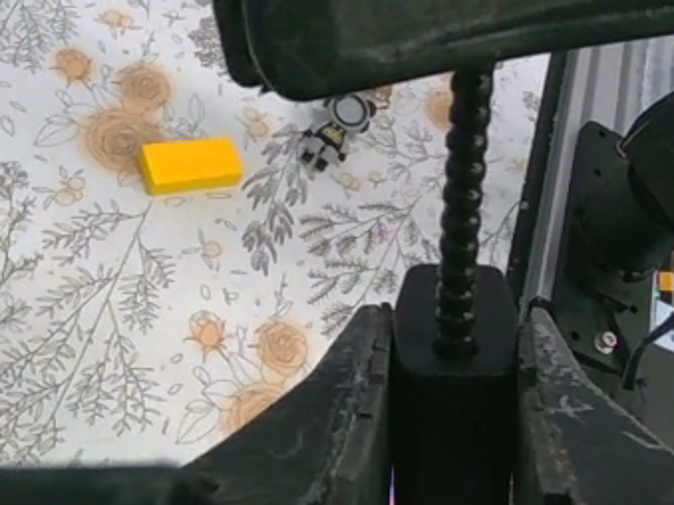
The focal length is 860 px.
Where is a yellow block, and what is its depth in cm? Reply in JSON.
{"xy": [183, 166], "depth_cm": 45.8}
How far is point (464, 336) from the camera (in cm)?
12.2
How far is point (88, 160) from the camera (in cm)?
44.8
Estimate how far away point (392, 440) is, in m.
0.12
